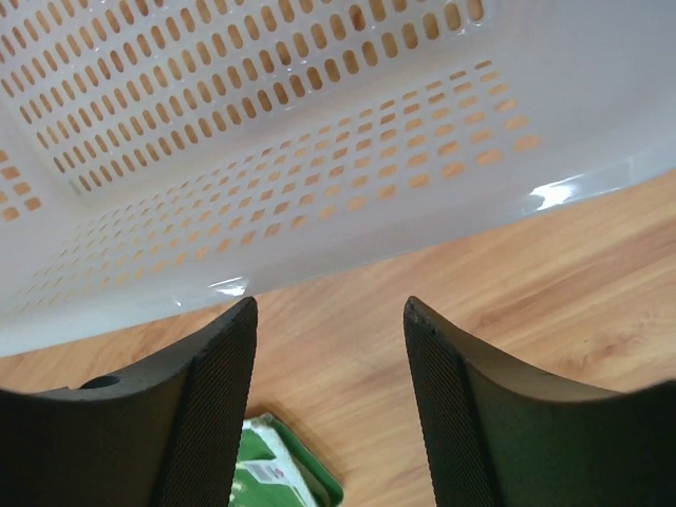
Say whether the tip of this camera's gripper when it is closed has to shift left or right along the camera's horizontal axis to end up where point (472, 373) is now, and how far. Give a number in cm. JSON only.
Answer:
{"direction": "right", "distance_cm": 2.9}

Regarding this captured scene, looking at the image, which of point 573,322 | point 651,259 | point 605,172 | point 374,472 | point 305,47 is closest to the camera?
point 605,172

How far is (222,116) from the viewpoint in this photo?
0.207 metres

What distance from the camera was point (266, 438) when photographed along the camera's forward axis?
1.033 ft

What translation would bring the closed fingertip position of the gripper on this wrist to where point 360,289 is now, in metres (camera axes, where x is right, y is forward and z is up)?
(0.018, 0.104, -0.003)

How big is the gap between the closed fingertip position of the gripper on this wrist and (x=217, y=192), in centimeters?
8.4

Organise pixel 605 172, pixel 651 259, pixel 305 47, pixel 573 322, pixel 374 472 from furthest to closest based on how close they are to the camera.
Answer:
pixel 374 472, pixel 573 322, pixel 651 259, pixel 305 47, pixel 605 172

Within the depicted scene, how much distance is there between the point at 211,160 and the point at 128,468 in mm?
181

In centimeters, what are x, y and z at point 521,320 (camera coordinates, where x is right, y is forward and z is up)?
(11.1, 23.9, -4.1)

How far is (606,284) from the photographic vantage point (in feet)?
0.718

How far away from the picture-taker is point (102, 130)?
22.0 cm

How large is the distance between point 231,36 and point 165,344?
226 mm

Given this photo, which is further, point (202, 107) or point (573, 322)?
point (573, 322)

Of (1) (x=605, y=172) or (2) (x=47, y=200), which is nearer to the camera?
(1) (x=605, y=172)

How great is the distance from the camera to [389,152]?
15.1 cm

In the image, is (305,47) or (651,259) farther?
(651,259)

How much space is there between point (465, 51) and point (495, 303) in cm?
13.8

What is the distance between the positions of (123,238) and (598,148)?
19.6 centimetres

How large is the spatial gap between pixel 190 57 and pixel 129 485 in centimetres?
19.0

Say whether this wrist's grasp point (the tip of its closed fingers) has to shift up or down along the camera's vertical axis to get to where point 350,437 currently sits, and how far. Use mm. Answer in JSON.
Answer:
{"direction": "down", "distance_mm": 124}

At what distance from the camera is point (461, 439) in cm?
8.6

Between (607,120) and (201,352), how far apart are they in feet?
0.377

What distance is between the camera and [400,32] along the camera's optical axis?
178 mm

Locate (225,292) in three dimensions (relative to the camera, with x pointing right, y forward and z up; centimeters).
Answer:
(-3.7, 14.1, -1.4)

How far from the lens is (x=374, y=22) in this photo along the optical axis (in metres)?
0.178

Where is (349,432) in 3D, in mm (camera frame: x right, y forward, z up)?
(12, 315, -140)

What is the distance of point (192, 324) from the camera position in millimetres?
297
